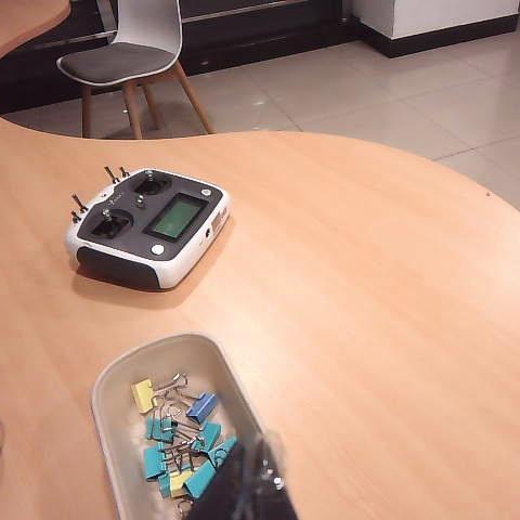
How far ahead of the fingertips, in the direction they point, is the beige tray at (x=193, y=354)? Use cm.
27.5 centimetres
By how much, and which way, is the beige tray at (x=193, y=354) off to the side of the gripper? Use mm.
left 88 millimetres
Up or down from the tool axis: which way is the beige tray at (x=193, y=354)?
down
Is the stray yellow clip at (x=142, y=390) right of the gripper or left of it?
left
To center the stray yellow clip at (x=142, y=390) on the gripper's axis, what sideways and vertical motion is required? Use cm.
left 12.9 centimetres, down 24.8 centimetres
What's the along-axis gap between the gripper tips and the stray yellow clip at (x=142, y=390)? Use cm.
24.8 centimetres
